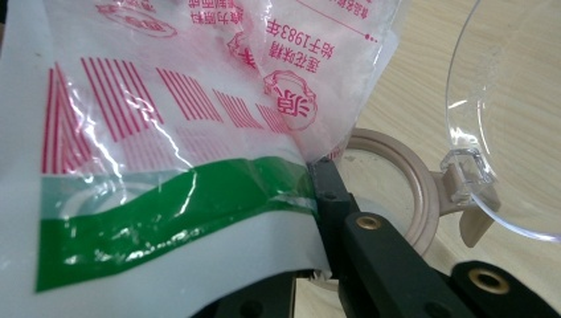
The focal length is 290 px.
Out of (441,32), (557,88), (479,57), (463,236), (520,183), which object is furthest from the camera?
(441,32)

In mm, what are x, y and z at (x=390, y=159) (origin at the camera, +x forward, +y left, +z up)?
(141, -55, 0)

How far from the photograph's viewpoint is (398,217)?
0.438 ft

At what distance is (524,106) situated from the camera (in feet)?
0.78

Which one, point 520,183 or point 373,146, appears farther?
point 520,183

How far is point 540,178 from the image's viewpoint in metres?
0.20

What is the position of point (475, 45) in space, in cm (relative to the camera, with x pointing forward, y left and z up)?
(10.6, -7.3, 4.2)

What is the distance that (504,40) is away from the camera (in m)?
0.10

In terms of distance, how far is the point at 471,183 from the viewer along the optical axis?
4.35 inches

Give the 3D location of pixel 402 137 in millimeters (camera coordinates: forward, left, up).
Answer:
(249, -106, 19)

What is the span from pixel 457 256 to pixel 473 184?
4.16 inches

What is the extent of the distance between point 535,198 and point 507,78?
119mm

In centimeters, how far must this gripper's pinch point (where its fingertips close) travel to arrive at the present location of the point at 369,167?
5.4

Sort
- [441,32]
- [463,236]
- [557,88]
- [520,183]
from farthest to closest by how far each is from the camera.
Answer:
1. [441,32]
2. [557,88]
3. [520,183]
4. [463,236]

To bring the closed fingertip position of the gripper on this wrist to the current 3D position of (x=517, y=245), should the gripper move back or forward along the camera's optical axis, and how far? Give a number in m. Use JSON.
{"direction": "forward", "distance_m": 0.072}

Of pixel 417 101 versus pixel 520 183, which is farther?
pixel 417 101

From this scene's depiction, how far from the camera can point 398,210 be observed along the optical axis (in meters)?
0.14

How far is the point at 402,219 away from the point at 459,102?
0.182 feet

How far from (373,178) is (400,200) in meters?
0.02

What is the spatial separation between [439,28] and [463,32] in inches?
9.95

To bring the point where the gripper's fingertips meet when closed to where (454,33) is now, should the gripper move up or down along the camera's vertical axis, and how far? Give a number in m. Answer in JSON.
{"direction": "up", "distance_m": 0.139}

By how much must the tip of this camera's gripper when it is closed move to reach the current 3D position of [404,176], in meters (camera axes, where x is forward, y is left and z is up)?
(0.025, -0.051, -0.002)

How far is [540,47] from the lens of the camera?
0.879 feet

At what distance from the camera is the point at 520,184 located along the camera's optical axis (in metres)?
0.20

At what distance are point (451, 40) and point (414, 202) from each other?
25.5 cm

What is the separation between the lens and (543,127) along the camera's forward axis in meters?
0.22

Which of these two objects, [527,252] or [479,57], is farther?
[527,252]
